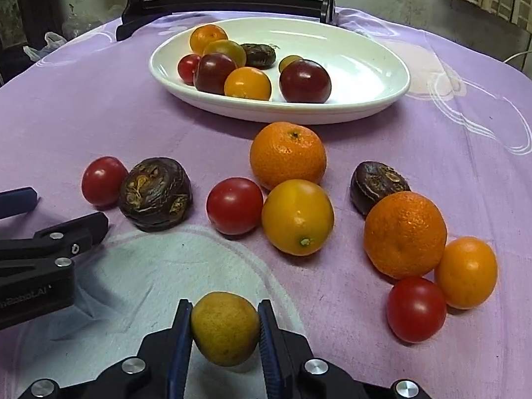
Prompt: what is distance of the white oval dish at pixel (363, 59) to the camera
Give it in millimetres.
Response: 281 mm.

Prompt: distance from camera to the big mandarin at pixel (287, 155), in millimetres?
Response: 157 mm.

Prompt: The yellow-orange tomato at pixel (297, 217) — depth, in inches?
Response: 5.3 in.

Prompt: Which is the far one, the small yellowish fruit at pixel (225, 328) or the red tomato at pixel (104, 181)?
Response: The red tomato.

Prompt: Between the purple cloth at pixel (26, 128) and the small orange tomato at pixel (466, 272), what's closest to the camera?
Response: The small orange tomato.

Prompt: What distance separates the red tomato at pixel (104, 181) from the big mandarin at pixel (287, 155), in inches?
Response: 4.3 in.

